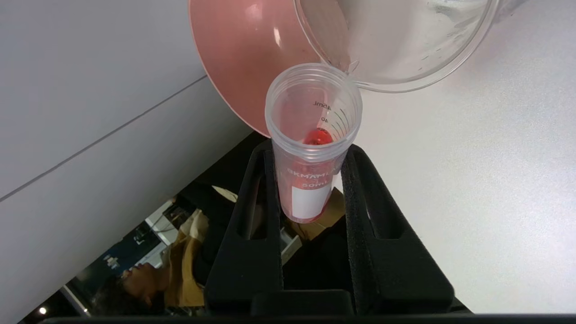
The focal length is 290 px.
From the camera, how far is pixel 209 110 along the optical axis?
0.537 metres

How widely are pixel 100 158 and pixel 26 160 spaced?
0.090 metres

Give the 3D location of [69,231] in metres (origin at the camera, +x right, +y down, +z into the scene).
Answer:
(-0.338, 0.113, 0.449)

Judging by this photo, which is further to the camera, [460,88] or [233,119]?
[233,119]

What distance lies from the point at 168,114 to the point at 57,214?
0.202 m

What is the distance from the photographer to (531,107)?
19.0 cm

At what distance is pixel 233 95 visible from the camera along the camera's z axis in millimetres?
292

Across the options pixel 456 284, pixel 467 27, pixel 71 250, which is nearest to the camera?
pixel 467 27

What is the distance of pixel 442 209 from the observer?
0.299m

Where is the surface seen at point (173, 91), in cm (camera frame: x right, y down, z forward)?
(-15.7, -9.6, 40.8)

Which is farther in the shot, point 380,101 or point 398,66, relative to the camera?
point 380,101

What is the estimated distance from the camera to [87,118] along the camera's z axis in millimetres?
321

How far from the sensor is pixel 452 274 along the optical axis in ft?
1.169

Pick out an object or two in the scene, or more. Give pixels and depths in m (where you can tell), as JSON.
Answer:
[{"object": "clear glass beaker", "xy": [405, 50]}, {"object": "pink bowl", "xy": [243, 59], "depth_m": 0.291}]

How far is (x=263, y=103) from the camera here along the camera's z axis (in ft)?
0.974

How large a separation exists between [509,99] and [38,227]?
533mm

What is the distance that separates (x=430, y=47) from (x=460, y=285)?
0.301 meters

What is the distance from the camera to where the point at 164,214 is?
7.628 feet
